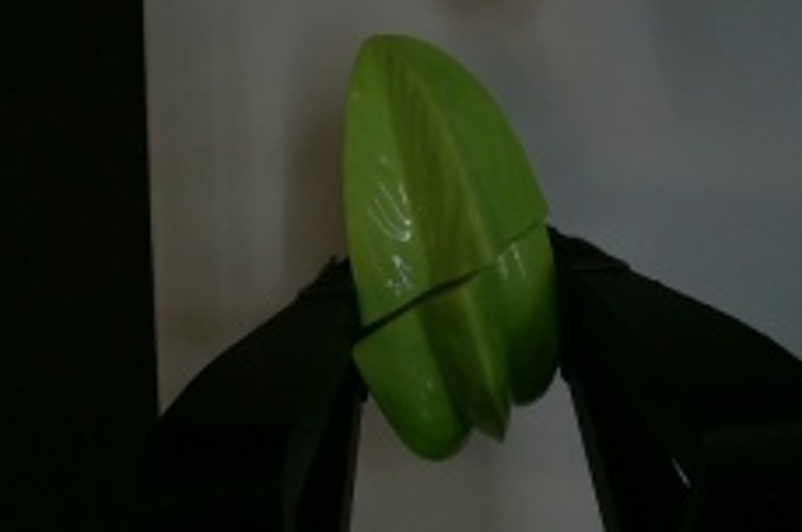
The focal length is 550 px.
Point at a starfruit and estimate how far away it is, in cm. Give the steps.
Position in the image: (439, 243)
Edge pixels: (350, 252), (546, 238)
Span in the image = √((546 − 350)² + (252 − 238)²) = 196 px
Actual span ≈ 4.0 cm
Distance = focal length × actual span ÷ span in the image = 550 × 4.0 ÷ 196 = 11.2 cm
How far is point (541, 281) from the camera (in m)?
0.11
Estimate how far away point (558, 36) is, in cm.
17.9
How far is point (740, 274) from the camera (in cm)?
18.6
